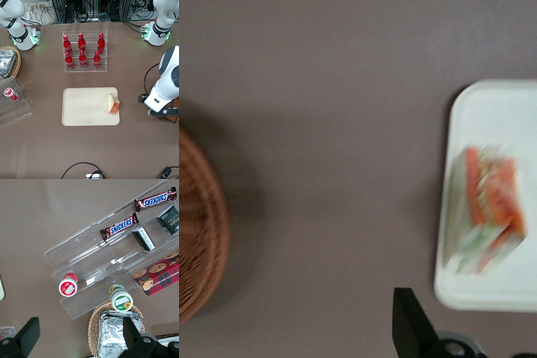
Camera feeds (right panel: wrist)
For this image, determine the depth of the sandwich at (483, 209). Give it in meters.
0.405 m from the camera.
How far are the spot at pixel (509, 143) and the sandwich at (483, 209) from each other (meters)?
My estimate is 0.083 m.
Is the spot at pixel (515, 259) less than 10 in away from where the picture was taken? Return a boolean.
False
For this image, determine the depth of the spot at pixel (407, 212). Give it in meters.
Close to 0.446 m.
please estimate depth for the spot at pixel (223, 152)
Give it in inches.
16.3 in, roughly.
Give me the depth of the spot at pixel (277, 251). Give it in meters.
The depth is 0.451 m.
